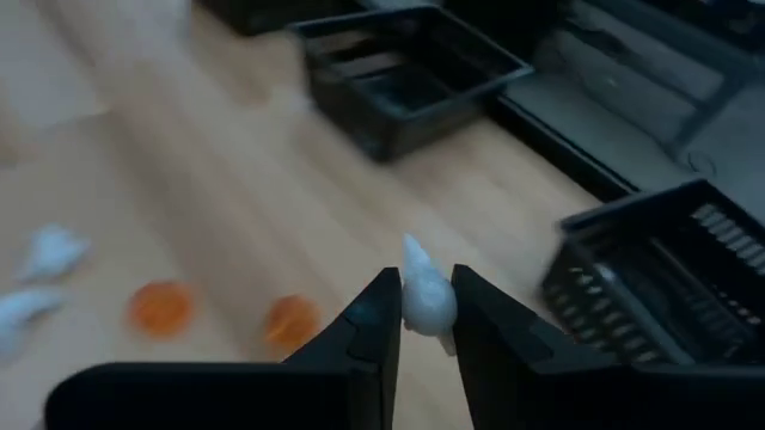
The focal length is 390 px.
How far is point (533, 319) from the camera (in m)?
0.07
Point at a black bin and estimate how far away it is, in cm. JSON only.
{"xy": [404, 67], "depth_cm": 35.6}
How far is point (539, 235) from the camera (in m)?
0.27
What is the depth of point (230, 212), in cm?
21.6
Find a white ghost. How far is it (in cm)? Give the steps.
Position in the image: (60, 249)
Edge pixels: (41, 280), (66, 230)
Span in pixels = √((66 − 41)² + (280 − 230)²) = 56 px
Real span ≈ 2.5 cm
Distance = focal length × real span ÷ span in pixels = 390 × 2.5 ÷ 56 = 17.4 cm
